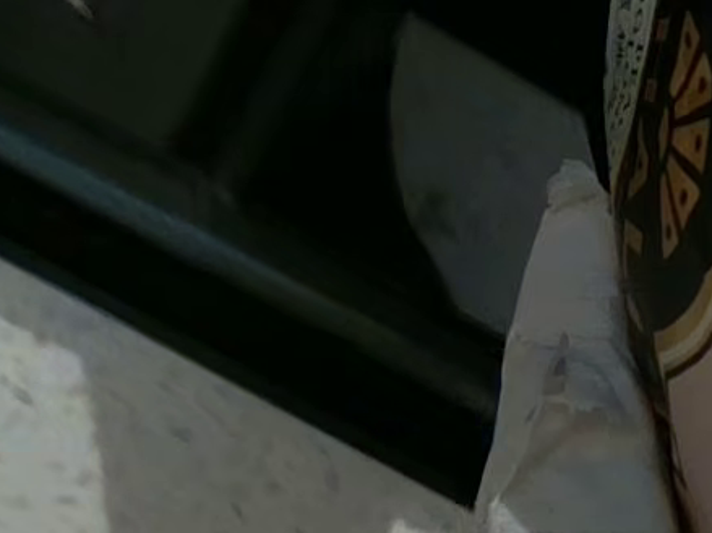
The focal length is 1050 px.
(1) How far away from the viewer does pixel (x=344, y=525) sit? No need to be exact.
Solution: approximately 19 cm
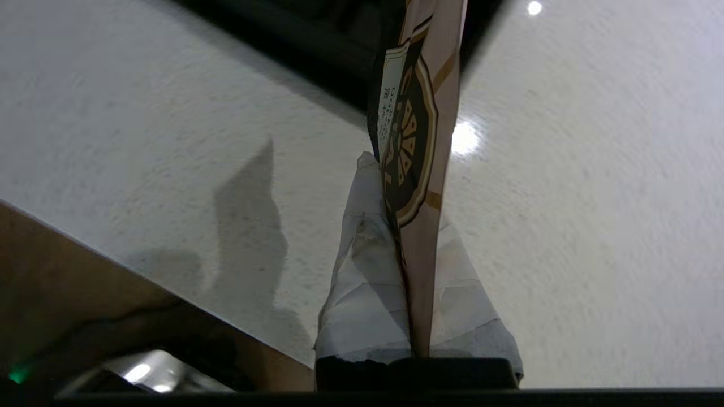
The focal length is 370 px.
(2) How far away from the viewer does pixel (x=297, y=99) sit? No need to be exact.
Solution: approximately 27 cm
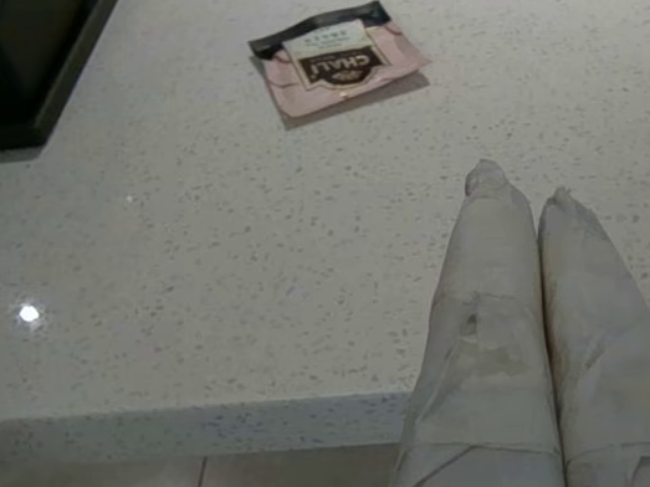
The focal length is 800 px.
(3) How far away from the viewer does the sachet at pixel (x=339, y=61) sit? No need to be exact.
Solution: approximately 50 cm
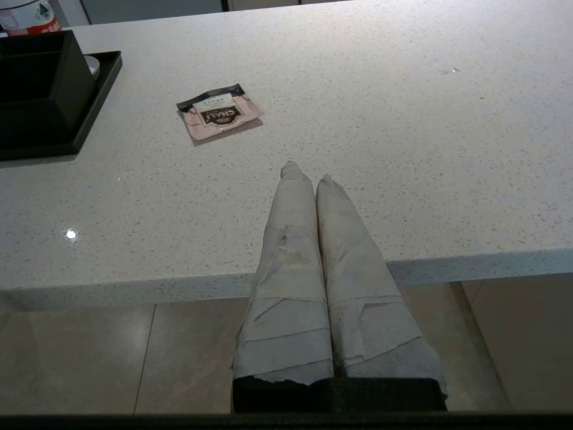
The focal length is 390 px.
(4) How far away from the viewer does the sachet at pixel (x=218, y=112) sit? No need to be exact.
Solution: approximately 49 cm
